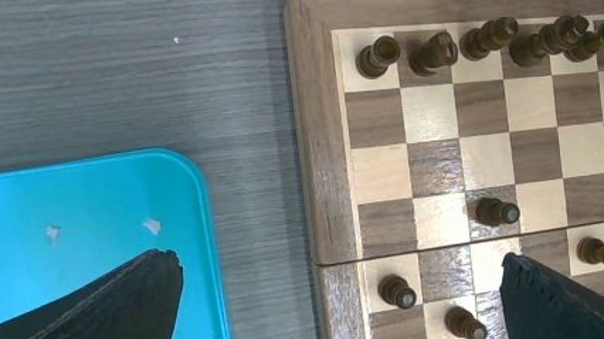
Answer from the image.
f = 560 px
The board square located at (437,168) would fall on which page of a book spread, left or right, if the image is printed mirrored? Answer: left
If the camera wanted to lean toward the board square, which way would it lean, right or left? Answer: right
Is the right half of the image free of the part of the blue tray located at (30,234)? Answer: yes
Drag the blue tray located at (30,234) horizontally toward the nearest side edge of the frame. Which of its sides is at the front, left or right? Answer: left
